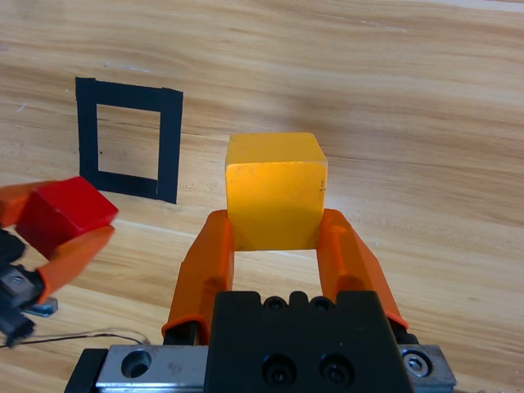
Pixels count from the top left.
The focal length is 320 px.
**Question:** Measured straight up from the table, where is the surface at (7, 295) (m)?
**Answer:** 0.160 m.

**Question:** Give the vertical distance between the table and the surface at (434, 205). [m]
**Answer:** 0.000 m.

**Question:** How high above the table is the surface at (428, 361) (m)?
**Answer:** 0.207 m.

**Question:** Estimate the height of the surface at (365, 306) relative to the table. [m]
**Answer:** 0.204 m.

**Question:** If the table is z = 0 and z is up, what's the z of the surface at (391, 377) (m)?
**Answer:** 0.222 m.

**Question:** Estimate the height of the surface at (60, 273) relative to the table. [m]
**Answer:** 0.132 m.

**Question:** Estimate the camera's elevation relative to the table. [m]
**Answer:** 0.275 m.

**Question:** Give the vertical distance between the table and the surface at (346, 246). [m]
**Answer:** 0.166 m.

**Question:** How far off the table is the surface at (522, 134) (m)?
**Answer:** 0.000 m.

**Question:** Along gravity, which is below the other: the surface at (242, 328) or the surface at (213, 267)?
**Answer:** The surface at (213, 267).

